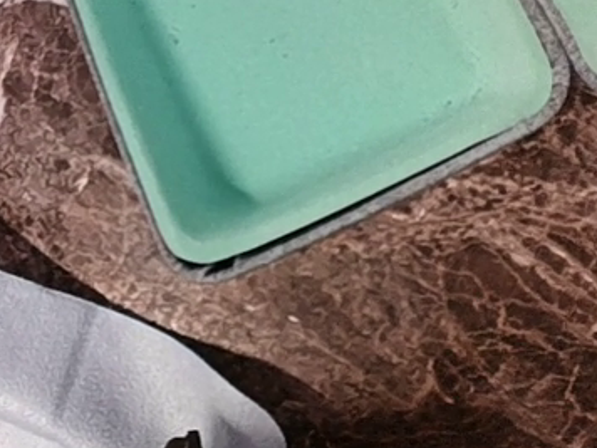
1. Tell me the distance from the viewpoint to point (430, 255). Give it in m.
about 0.095 meters
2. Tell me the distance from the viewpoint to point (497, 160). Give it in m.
about 0.092 meters
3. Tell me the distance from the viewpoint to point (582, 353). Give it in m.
about 0.089 meters
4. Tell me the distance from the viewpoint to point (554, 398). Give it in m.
about 0.090 meters
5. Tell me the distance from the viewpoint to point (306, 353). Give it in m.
about 0.101 meters
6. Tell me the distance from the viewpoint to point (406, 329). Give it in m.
about 0.096 meters
